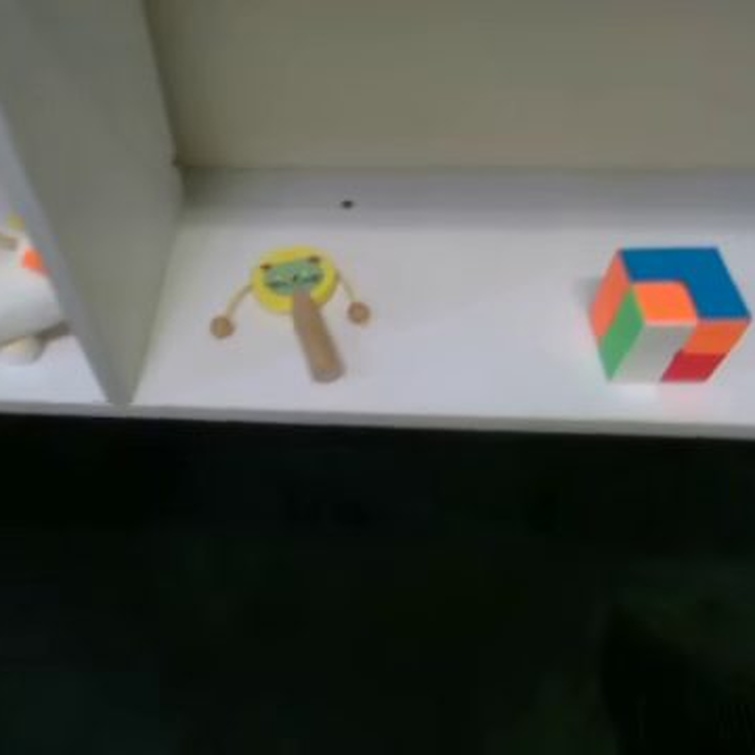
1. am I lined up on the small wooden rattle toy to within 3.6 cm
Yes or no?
no
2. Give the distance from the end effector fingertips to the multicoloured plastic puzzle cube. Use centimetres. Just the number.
29.5
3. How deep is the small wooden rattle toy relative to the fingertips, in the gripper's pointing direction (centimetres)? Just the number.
31.6
